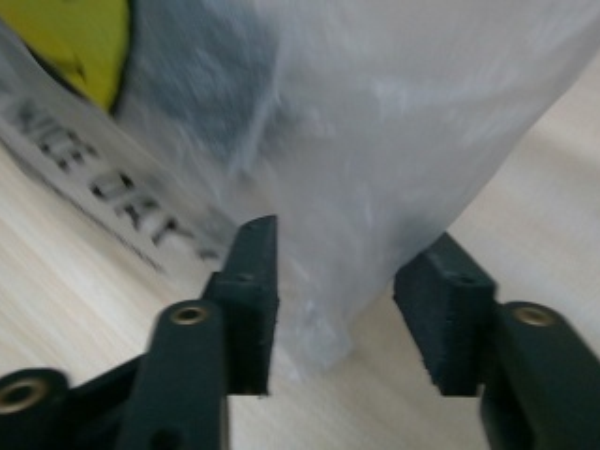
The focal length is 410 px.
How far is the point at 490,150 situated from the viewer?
0.13 metres

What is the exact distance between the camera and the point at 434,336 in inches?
3.12

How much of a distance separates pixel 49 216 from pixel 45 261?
22 millimetres

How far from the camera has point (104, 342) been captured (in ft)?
0.55

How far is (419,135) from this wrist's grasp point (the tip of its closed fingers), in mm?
47

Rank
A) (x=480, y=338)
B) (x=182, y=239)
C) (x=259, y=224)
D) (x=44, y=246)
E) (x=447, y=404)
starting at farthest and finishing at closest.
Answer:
(x=44, y=246) > (x=182, y=239) > (x=447, y=404) > (x=259, y=224) > (x=480, y=338)

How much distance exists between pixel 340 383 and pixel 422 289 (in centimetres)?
7.4

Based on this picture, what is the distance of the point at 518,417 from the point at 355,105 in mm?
100

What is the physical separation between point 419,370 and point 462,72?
102 millimetres

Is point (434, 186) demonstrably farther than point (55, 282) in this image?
No

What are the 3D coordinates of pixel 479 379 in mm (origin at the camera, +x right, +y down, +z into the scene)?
(33, 29, 76)

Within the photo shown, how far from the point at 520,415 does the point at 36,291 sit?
0.19 metres

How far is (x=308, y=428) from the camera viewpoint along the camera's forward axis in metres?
0.14

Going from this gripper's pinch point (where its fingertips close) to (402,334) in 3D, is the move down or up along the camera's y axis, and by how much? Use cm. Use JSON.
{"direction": "down", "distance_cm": 3.3}

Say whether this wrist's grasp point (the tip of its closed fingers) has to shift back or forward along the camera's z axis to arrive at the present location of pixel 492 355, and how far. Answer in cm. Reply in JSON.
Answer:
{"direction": "back", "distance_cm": 4.1}

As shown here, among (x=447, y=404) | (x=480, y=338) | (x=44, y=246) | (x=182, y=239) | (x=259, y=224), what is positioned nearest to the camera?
(x=480, y=338)

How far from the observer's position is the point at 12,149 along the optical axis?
0.20m

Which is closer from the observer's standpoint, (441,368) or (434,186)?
(441,368)

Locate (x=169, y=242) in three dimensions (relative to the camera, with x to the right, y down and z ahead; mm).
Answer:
(-53, 7, 167)

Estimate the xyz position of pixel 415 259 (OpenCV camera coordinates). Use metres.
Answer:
(0.026, 0.008, 0.092)

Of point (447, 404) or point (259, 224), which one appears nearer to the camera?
point (259, 224)

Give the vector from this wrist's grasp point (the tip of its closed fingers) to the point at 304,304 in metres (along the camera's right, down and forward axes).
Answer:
(-0.008, 0.022, 0.032)

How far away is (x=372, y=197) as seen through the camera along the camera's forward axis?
4.81 inches

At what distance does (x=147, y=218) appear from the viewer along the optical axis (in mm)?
170

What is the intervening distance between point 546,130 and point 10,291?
0.783 ft

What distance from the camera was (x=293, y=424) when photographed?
0.14m

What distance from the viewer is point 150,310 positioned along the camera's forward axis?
6.58 inches
